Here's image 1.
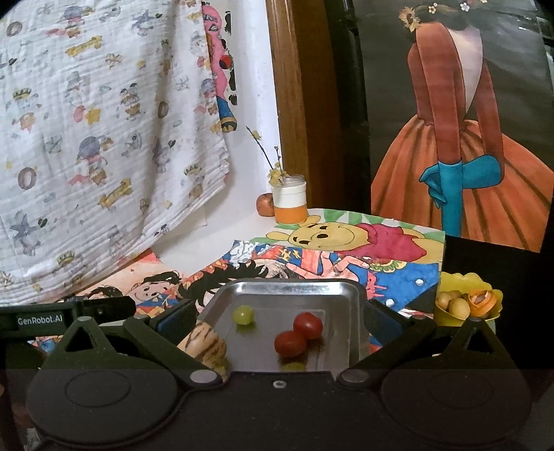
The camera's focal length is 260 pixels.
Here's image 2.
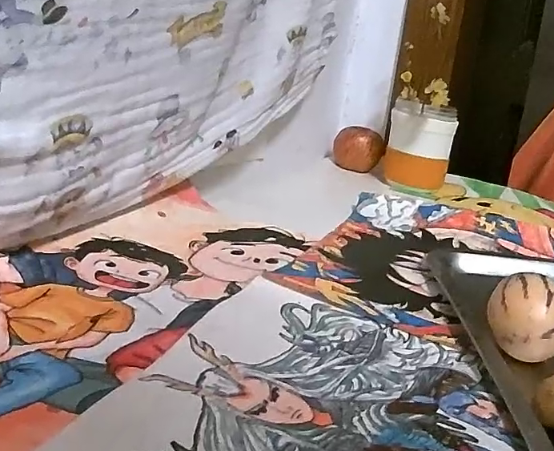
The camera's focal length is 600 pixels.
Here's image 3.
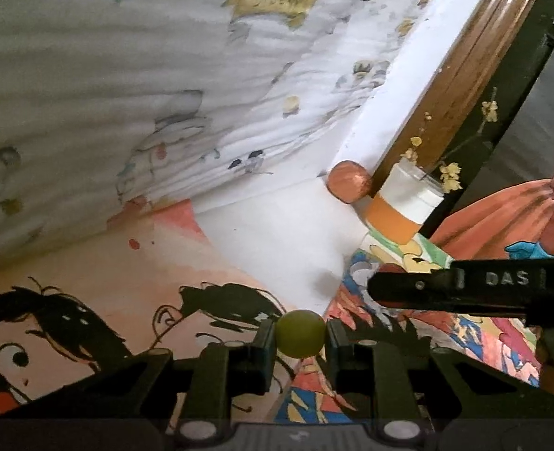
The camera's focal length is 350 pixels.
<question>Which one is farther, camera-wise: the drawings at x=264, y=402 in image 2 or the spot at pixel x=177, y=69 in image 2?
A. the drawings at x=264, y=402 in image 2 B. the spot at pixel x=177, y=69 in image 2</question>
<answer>B</answer>
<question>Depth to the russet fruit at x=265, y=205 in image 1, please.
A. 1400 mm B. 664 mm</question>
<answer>B</answer>
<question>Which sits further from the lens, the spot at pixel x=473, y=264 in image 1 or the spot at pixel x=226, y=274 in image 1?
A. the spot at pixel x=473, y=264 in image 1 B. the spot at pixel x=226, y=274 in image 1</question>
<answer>A</answer>
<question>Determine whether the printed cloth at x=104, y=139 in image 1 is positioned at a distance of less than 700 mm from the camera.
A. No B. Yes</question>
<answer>B</answer>
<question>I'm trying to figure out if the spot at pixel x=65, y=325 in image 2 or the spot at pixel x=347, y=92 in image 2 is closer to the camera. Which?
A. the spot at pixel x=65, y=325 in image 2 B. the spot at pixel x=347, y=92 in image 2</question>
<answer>A</answer>
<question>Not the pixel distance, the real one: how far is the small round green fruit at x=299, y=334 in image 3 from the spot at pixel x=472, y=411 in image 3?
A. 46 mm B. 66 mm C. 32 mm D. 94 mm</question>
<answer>D</answer>
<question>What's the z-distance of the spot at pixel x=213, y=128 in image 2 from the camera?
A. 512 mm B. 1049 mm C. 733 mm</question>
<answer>A</answer>
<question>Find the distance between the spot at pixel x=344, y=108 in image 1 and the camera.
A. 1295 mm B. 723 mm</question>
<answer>B</answer>
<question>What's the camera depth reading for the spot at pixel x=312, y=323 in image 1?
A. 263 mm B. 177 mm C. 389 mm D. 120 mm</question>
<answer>A</answer>
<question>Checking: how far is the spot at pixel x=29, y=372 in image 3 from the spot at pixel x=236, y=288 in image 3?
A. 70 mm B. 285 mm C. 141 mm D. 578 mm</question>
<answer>C</answer>
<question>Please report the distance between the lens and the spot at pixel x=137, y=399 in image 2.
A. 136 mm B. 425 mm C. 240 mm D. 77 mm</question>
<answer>C</answer>
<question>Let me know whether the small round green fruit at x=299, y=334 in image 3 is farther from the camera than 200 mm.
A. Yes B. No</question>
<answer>B</answer>
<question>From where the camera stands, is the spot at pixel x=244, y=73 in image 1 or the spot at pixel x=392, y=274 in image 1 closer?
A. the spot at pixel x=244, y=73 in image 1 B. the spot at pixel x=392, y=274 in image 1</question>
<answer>B</answer>
